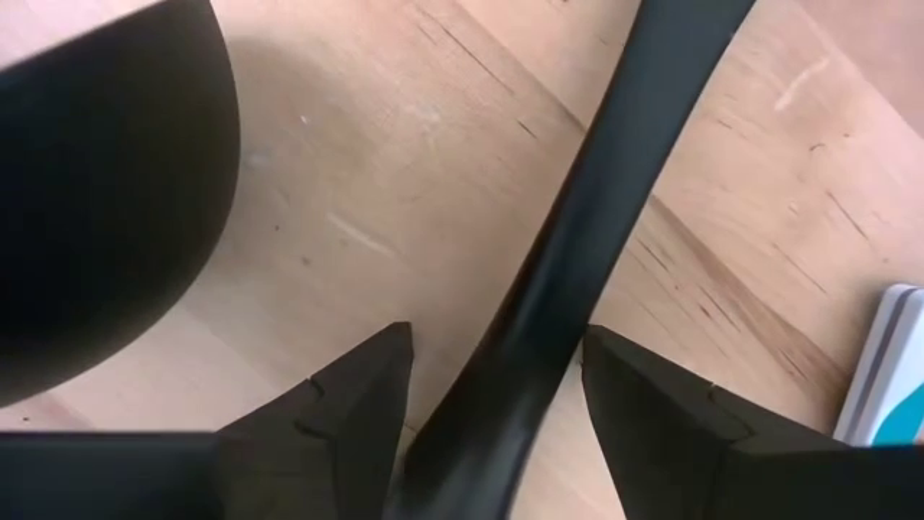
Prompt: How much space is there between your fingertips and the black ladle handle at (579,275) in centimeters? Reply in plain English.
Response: Around 2.4cm to the black ladle handle at (579,275).

